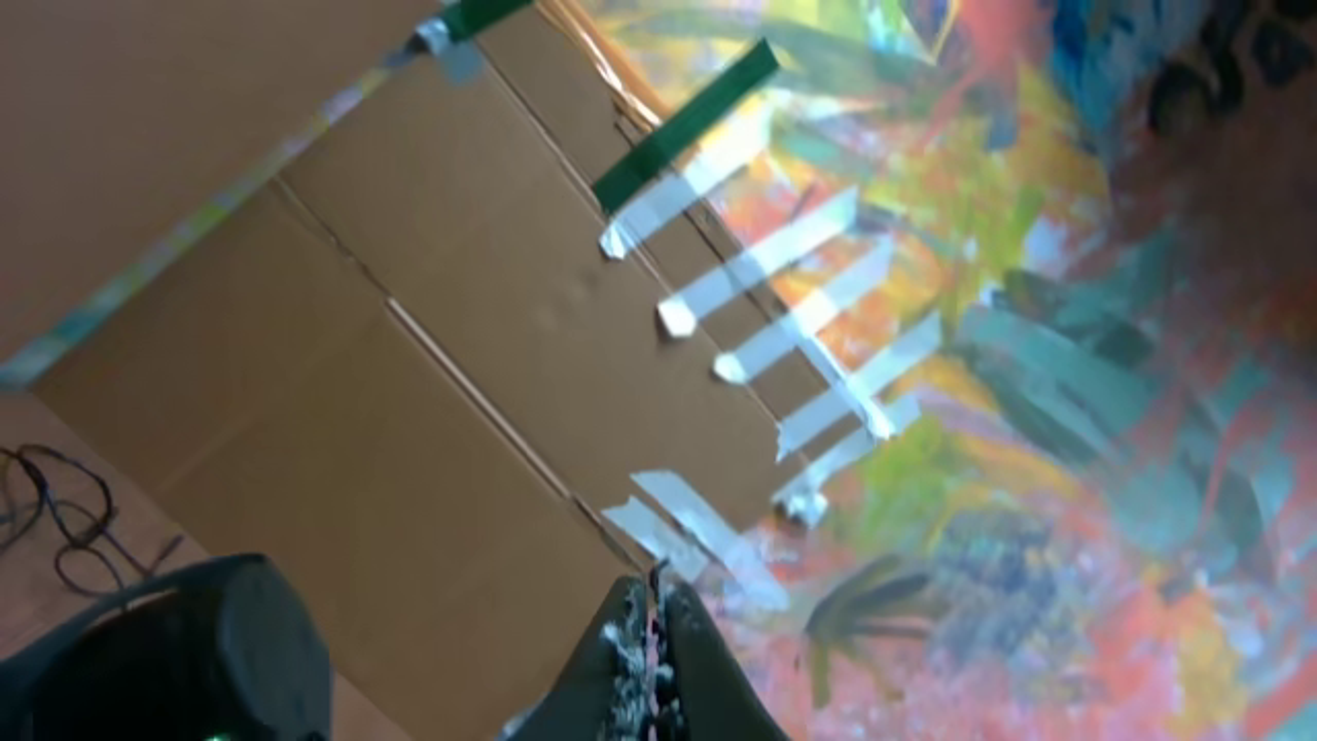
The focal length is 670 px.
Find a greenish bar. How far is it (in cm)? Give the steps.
Pixel: (752, 68)
Endpoints: (598, 202), (771, 52)
Size in pixels = √((771 - 598)² + (202 - 52)²) = 229 px
Real size ≈ 32.2 cm
Distance = focal length · real size / size in pixels = 670 · 32.2 / 229 = 94.2 cm
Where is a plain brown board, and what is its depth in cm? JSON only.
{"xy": [157, 89], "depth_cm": 58.5}
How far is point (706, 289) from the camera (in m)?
0.969
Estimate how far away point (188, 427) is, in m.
0.913
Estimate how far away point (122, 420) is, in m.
0.901
